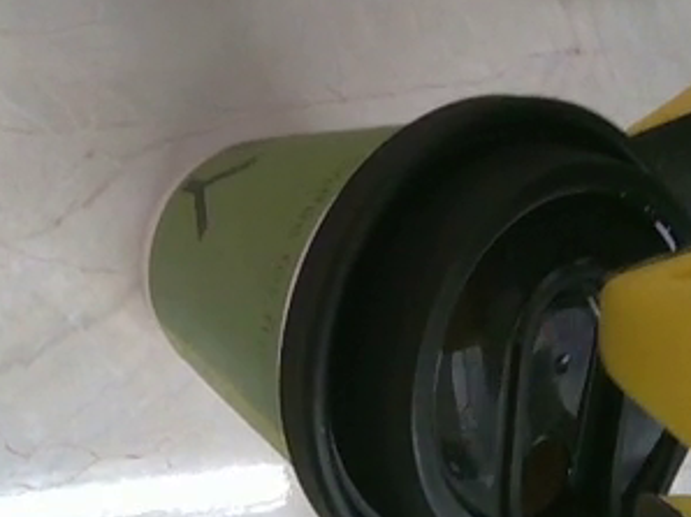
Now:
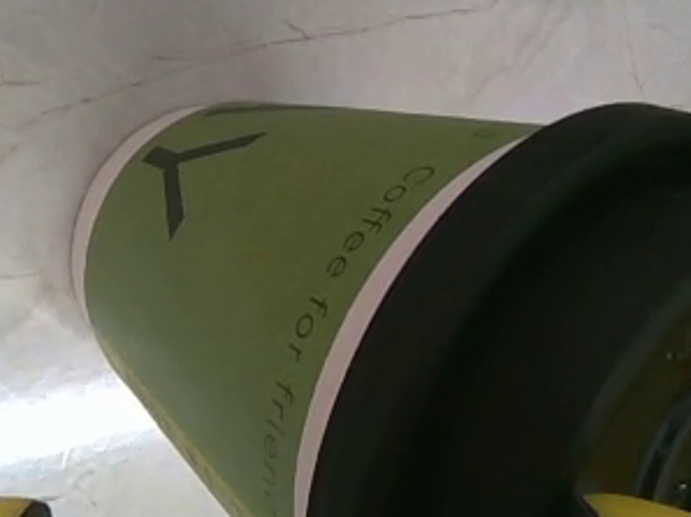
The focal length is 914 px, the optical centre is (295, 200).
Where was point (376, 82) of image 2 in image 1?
hidden
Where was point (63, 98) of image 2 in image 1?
[156, 138]
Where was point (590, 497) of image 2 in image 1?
on the gripper
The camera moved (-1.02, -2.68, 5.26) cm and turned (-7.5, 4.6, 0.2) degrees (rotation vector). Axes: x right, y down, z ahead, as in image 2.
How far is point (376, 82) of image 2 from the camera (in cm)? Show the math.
In image 1: hidden, so can't triangulate
Estimated depth: about 21.9 cm
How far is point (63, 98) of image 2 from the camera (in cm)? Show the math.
In image 1: (156, 138)
Lens distortion: small
Without the rotation = (156, 138) rotated by (7.5, -4.6, -0.2) degrees = (76, 15)
Disparity in y = 15 - 98 = -83 px
Pixels from centre = 15 - 200 = -185 px
Depth = (focal length * move down - pixels from centre * move ahead) / disparity = (914 * (-2.68) - (-185) * 5.26) / (-83) = (-2449.52 - (-973.1)) / (-83) = -1476.42 / (-83) = 17.8 cm
